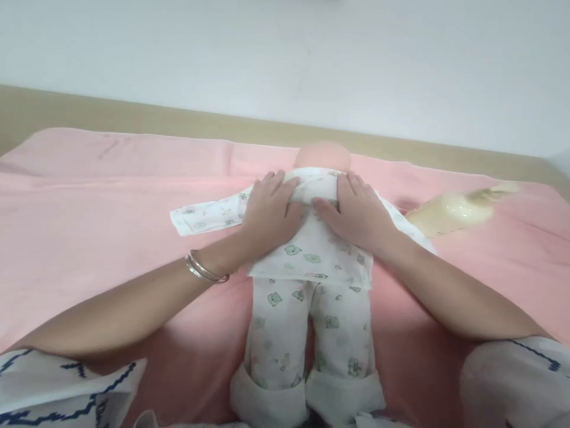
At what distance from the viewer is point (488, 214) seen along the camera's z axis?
0.768 feet

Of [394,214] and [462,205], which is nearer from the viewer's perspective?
[462,205]

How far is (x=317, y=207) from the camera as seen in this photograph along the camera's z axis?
0.259 metres

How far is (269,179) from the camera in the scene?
29.3 centimetres

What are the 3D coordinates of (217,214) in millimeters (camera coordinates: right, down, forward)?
(-108, 2, 315)

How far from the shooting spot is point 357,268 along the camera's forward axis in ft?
0.819

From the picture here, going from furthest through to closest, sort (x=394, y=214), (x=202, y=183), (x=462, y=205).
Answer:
(x=202, y=183), (x=394, y=214), (x=462, y=205)

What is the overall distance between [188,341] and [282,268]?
0.541 ft

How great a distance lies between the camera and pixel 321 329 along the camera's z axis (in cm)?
23.1

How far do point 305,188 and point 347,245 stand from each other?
12.4 cm

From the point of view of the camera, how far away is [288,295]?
0.234m

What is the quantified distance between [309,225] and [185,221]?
0.672 feet

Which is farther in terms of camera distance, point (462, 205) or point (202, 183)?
point (202, 183)

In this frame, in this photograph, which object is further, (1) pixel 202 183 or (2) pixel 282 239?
(1) pixel 202 183

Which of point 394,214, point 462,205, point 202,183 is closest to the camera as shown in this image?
point 462,205

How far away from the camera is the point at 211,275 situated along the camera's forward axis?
8.94 inches

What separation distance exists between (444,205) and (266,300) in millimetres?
301

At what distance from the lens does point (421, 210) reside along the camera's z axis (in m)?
0.292

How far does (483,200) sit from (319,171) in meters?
0.223

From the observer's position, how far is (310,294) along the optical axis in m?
0.258

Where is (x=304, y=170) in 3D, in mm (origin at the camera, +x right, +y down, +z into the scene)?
(31, -93, 302)

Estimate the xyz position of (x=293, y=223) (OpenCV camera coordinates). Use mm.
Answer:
(11, 16, 243)

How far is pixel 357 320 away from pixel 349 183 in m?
0.241
